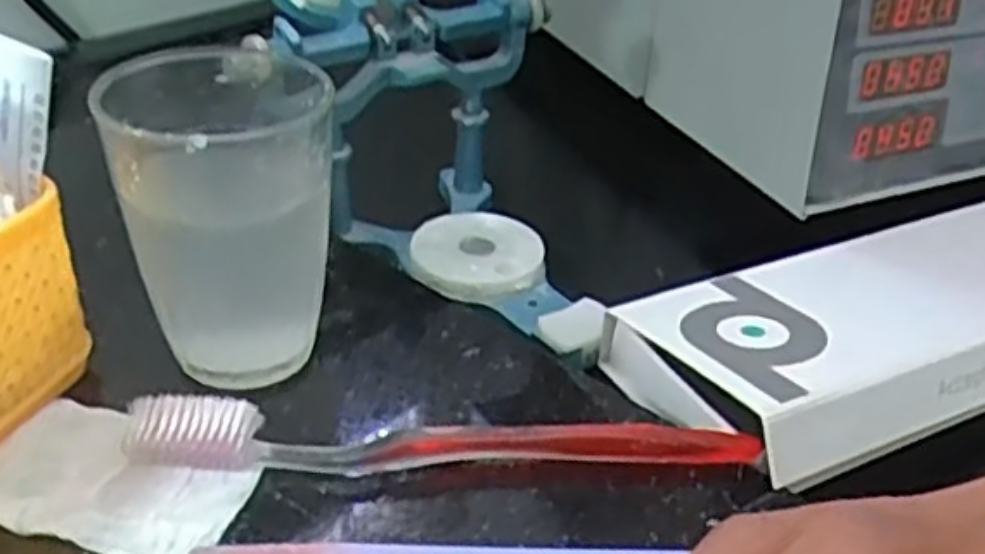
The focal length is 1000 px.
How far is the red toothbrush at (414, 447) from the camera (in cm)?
30.5
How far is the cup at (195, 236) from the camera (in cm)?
31.8
